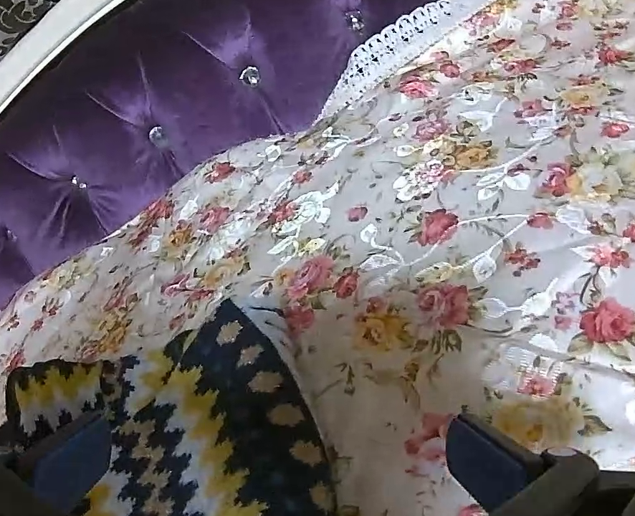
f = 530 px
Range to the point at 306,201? Somewhere near 0.334 m.
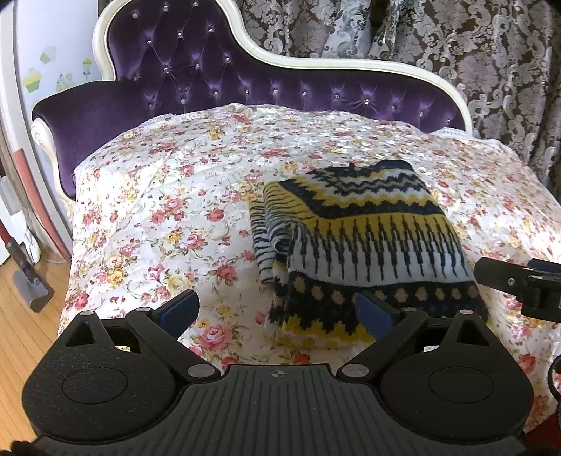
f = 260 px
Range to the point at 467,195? Somewhere near 0.386 m.
